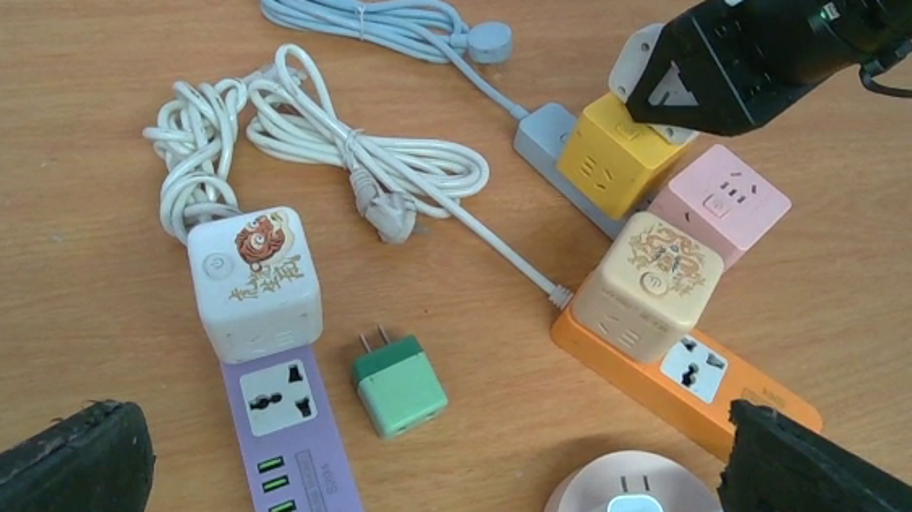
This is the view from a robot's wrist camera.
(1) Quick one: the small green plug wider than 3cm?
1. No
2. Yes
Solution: 2
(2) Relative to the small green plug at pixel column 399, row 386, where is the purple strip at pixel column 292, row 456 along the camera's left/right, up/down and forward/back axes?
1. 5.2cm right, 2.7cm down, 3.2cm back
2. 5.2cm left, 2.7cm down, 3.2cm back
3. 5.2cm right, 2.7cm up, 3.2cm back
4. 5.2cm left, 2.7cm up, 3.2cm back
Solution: 2
